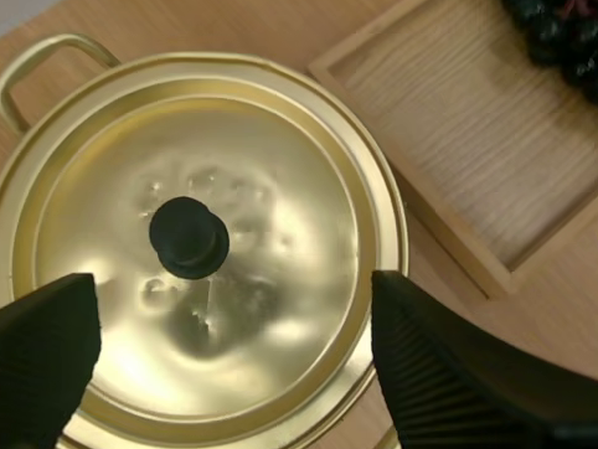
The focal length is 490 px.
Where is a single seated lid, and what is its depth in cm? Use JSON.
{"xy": [252, 185], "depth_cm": 19.7}
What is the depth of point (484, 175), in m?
0.268
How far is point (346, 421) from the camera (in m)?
0.237
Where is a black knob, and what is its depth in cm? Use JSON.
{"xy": [190, 237], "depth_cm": 16.5}
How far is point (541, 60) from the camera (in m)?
0.274
